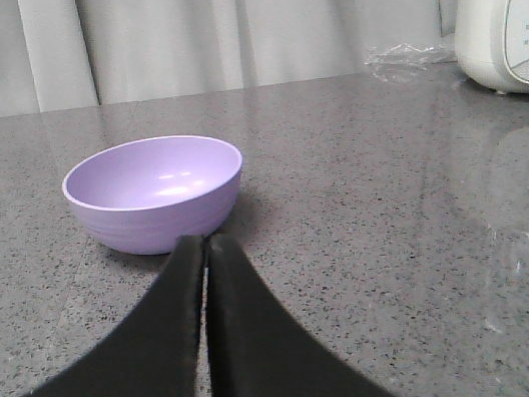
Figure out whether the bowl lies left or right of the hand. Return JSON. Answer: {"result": "left"}
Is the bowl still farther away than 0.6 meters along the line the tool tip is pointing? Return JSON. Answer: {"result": false}
